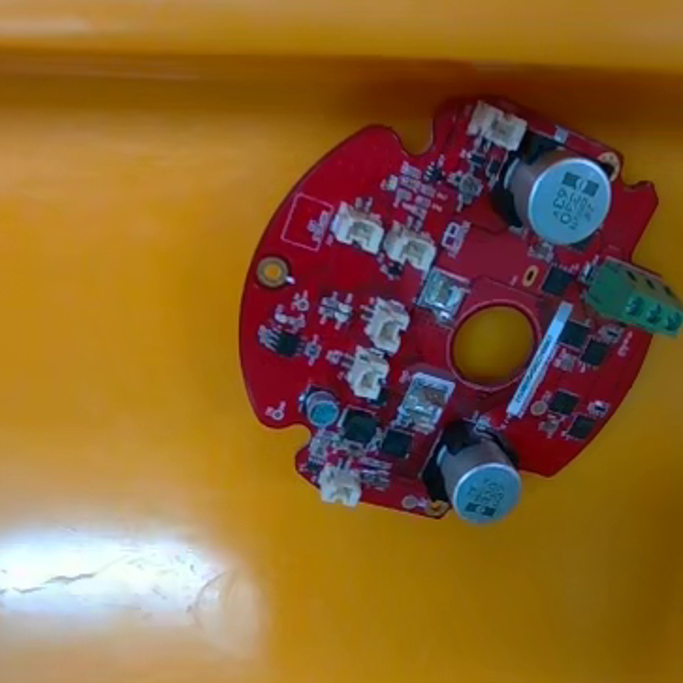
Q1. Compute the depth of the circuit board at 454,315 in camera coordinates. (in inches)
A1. About 6.0 inches.

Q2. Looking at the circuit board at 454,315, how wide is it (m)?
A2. About 0.092 meters.

